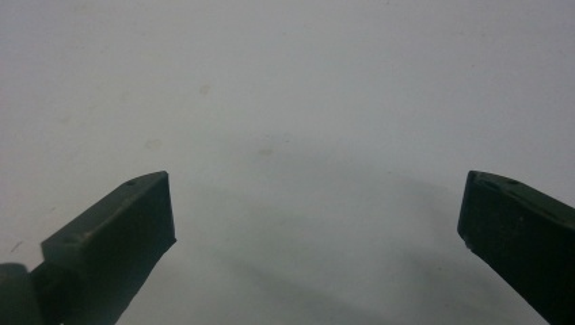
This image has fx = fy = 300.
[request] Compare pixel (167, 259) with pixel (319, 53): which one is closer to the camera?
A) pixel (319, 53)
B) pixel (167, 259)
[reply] B) pixel (167, 259)
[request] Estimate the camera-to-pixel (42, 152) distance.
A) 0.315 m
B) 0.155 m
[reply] B) 0.155 m
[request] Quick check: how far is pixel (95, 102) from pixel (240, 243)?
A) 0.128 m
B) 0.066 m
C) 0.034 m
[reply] A) 0.128 m
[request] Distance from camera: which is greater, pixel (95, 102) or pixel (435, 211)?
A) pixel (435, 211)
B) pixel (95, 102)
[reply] B) pixel (95, 102)
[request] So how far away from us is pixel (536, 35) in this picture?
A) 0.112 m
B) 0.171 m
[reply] B) 0.171 m
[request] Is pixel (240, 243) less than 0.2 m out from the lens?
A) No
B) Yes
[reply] B) Yes
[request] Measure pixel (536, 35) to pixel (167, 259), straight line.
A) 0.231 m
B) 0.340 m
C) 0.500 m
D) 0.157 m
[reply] A) 0.231 m
